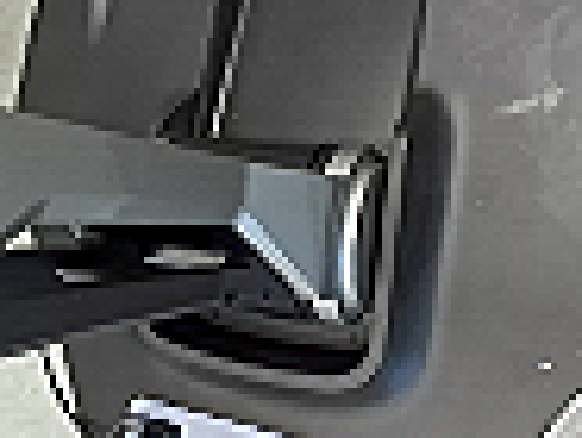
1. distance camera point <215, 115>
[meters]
Approximately 0.515 m.
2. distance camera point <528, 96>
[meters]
Approximately 0.375 m.
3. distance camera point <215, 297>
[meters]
Approximately 0.276 m.
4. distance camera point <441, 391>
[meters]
Approximately 0.366 m.
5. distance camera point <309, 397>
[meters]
Approximately 0.408 m.
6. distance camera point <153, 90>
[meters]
Approximately 0.522 m.
